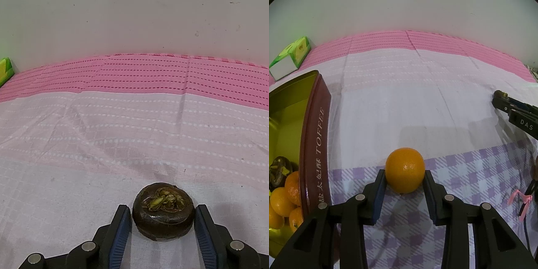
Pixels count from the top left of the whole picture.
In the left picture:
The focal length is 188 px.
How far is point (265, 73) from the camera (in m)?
0.269
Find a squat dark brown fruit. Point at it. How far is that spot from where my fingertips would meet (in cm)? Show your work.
Where the fingertips would meet: pixel (163, 214), depth ≈ 12.9 cm
Squat dark brown fruit: pixel (162, 215), depth ≈ 10.5 cm
Forward = object depth - fingertip depth = 10.5 - 12.9 = -2.4 cm
Right of the fingertips ≈ -0.1 cm
Down from the fingertips ≈ -0.7 cm
Total distance = sqrt(forward^2 + right^2 + down^2) = sqrt((-2.4)^2 + (-0.1)^2 + (-0.7)^2) = 2.5 cm
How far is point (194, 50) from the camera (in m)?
0.298
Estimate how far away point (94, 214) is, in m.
0.124
